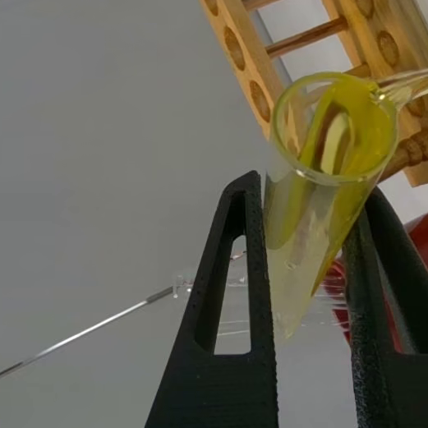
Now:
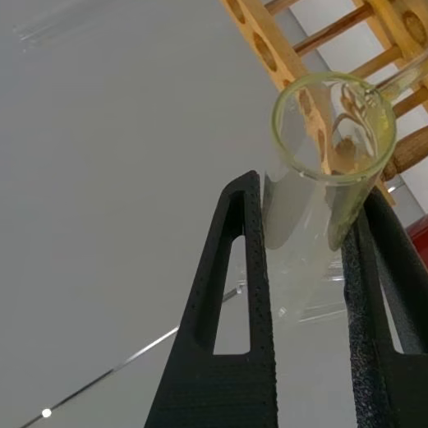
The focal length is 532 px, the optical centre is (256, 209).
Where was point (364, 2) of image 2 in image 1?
[339, 14]
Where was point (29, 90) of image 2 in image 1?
out of view
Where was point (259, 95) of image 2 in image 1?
[216, 93]
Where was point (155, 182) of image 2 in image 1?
[95, 168]
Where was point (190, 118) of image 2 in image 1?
[142, 106]
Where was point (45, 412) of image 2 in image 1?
out of view
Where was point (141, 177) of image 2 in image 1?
[81, 160]
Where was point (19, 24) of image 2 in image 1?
out of view
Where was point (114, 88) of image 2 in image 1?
[63, 62]
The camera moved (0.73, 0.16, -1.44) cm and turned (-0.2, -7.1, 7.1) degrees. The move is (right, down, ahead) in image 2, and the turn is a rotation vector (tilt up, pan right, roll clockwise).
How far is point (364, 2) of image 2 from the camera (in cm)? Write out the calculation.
In image 1: (339, 14)
Lens distortion: small
With the camera's turn undone = (339, 14) rotated by (0.2, 7.1, -7.1) degrees = (382, -6)
Shift in x = 382 − 364 = 18 px
Pixels from centre = 382 − 256 = 126 px
Depth = (focal length × move right − pixels from centre × move ahead) ÷ shift = (532 × 0.73 − 126 × (-1.44)) ÷ 18 = (388.36 − (-181.44)) ÷ 18 = 569.8 ÷ 18 = 31.7 cm
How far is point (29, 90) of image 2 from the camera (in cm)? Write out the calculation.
In image 1: out of view, so can't triangulate
Estimated depth ≈ 47.4 cm
